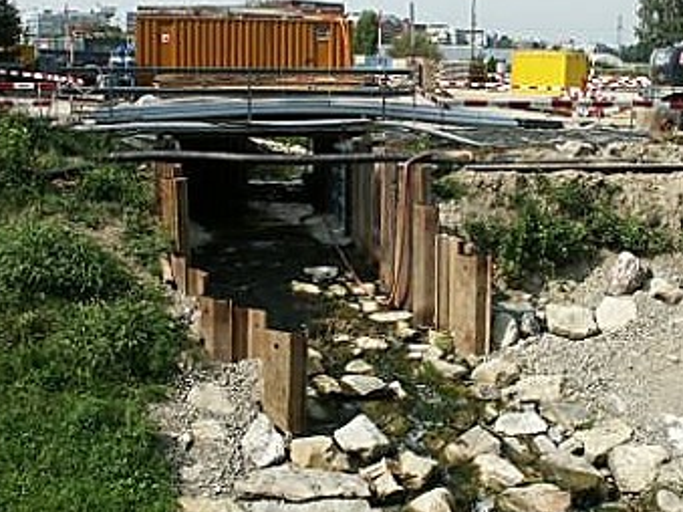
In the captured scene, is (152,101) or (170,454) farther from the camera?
(152,101)

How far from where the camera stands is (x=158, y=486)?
448 inches

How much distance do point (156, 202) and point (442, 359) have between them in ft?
18.1

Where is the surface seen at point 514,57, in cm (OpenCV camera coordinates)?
(640, -733, 3944)

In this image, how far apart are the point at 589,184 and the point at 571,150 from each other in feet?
6.33

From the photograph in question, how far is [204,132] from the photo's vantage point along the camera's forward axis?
20703 mm

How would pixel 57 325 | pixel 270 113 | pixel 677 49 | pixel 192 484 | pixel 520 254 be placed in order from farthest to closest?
1. pixel 677 49
2. pixel 270 113
3. pixel 520 254
4. pixel 57 325
5. pixel 192 484

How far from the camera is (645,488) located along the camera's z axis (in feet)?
40.3

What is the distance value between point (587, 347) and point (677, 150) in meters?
6.78

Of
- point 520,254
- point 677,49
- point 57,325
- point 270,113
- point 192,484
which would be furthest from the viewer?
point 677,49

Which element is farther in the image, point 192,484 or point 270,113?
point 270,113

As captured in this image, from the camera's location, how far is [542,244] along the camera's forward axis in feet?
57.7

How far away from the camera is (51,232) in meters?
15.4

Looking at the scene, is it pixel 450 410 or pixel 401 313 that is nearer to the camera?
pixel 450 410

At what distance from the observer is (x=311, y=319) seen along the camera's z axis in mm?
17935

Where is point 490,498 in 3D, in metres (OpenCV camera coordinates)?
(1.69, 2.74, 12.19)

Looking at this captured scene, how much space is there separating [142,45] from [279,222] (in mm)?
7761

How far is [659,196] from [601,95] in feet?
45.7

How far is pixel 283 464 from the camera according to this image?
12260mm

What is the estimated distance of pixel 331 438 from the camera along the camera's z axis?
12.8 metres

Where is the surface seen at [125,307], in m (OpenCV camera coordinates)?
(-2.80, 0.67, 14.18)

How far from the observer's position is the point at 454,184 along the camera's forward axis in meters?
19.2

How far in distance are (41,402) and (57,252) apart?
3051 mm
